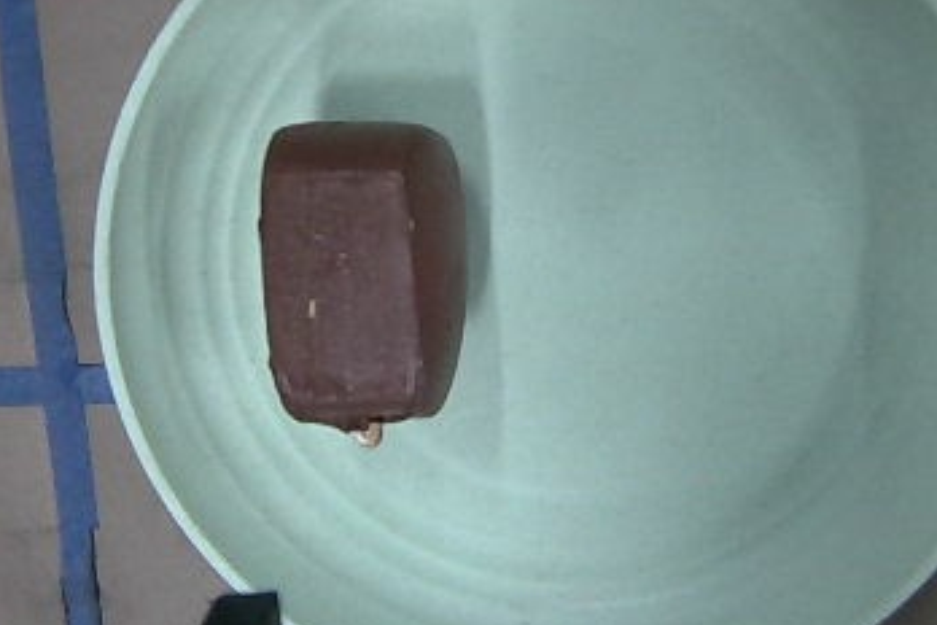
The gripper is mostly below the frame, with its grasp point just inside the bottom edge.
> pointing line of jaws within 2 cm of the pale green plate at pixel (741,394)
no
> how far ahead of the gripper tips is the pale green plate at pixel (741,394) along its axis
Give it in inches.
roughly 5.0 in
